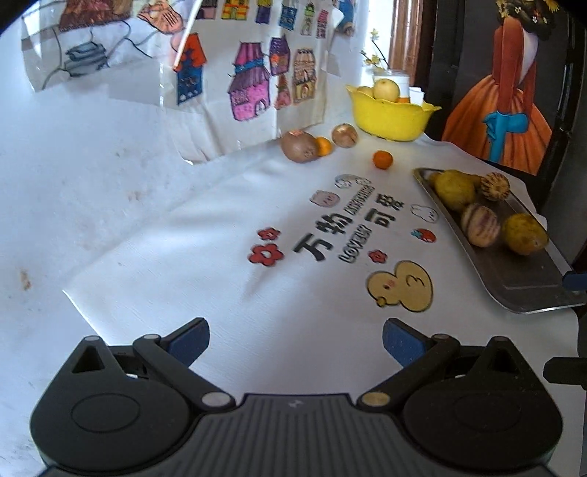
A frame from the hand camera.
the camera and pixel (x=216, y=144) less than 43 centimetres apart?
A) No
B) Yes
B
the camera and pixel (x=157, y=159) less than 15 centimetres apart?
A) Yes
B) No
B
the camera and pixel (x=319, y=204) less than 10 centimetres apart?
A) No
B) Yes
A
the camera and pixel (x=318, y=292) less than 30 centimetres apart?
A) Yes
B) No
A
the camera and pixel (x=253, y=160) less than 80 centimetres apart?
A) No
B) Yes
B
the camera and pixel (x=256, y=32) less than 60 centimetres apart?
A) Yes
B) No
A
